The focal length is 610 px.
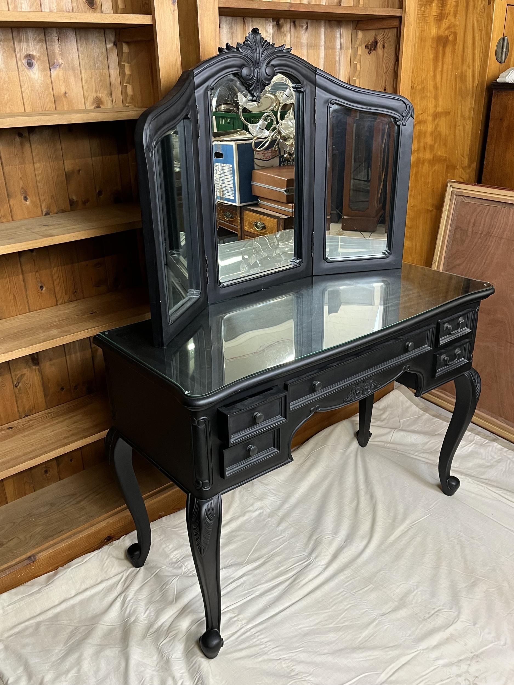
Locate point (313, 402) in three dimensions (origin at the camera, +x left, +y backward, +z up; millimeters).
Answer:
(-157, -1694, -168)

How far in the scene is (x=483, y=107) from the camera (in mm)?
2779

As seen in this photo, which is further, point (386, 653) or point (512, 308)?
point (512, 308)

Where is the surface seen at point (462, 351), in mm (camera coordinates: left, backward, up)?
(-709, -2096, -32)

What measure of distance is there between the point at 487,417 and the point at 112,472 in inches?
66.2

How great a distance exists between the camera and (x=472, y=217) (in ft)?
8.91

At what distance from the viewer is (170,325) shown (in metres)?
1.66

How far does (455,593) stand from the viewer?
196 cm

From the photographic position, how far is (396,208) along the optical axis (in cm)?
221

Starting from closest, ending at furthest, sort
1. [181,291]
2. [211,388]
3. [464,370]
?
[211,388], [181,291], [464,370]

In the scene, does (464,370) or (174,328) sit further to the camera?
(464,370)

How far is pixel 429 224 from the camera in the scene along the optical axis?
114 inches

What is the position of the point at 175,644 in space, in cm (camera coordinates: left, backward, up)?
(24, -180, -89)

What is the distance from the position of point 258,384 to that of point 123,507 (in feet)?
3.04

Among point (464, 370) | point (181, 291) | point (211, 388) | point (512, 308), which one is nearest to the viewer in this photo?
point (211, 388)

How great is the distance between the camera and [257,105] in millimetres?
1854

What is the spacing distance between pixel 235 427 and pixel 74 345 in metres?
0.94

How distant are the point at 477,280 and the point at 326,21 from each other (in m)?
1.14

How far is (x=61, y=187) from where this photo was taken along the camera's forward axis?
1.98m

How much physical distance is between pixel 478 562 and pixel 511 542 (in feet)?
0.54

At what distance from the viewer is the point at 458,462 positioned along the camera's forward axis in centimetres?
256

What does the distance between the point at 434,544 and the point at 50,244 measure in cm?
163

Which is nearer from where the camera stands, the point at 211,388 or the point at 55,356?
the point at 211,388
